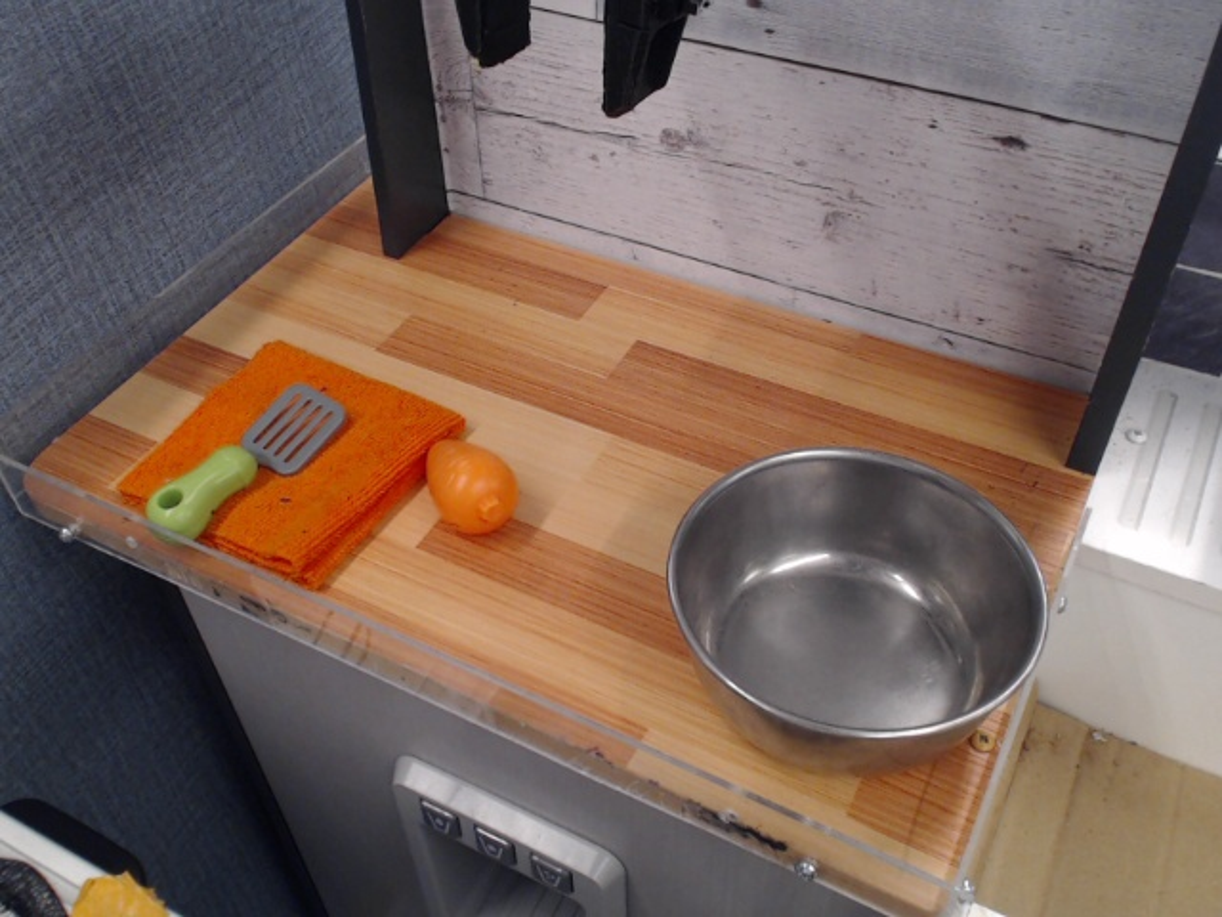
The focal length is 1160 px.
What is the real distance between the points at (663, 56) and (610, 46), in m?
0.026
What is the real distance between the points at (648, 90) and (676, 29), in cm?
2.3
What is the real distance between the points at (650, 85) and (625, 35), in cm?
3.2
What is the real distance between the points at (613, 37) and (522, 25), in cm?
6.4
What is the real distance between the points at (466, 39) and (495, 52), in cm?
1.2
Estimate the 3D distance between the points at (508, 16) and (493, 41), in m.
0.010
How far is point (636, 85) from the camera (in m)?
0.370
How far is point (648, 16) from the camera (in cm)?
35.1
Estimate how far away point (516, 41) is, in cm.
41.2
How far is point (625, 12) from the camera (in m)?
0.353
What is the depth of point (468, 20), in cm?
39.2
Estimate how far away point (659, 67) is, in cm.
38.6
